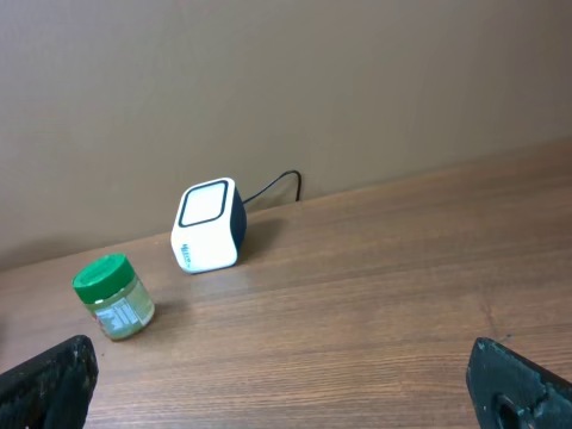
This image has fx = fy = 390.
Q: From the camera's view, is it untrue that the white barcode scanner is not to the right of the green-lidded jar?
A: Yes
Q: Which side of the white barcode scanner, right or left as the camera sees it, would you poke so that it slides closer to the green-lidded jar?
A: Right
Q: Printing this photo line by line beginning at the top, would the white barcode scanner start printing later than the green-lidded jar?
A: No
